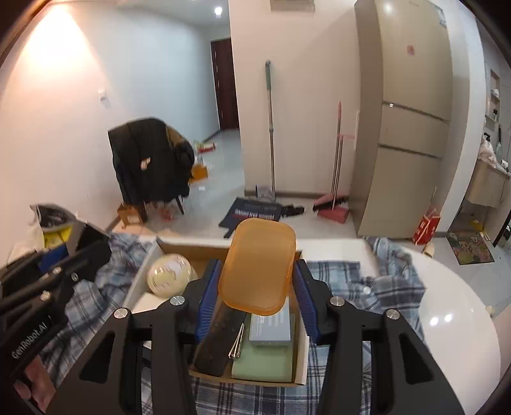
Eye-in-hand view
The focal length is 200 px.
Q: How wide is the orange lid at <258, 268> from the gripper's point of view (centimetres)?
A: 4
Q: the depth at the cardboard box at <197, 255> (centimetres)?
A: 31
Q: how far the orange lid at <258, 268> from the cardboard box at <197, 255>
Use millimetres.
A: 219
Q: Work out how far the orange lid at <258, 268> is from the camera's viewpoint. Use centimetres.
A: 11
